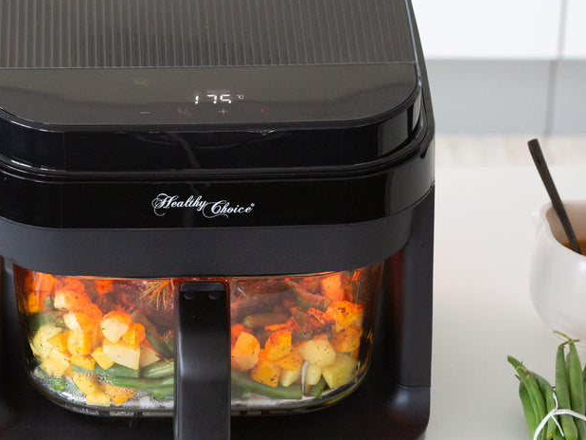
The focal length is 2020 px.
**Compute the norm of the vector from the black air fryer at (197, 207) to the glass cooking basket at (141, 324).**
~0.3 ft

